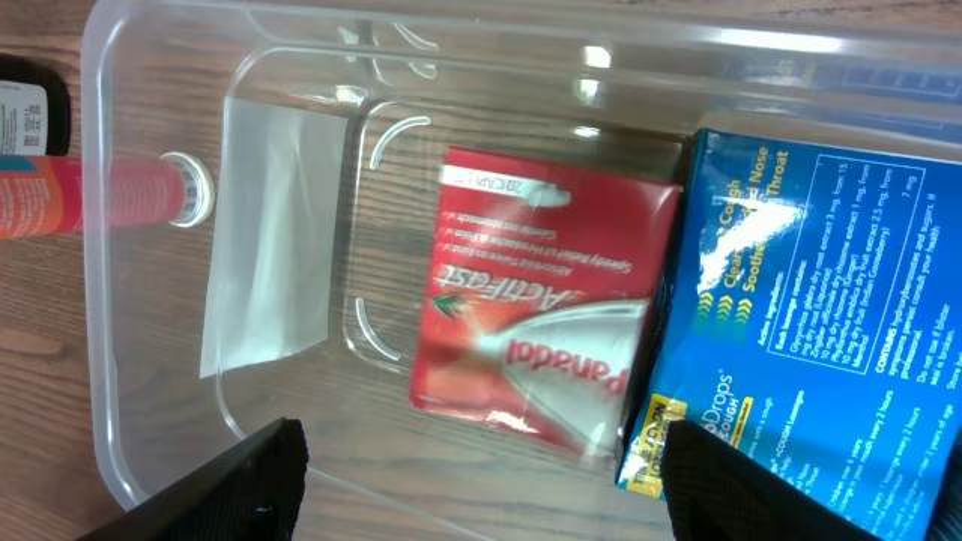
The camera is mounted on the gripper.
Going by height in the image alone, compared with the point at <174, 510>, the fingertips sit higher.
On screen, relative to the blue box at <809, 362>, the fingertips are lower.
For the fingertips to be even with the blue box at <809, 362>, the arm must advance 3.7 cm.
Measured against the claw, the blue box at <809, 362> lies right.
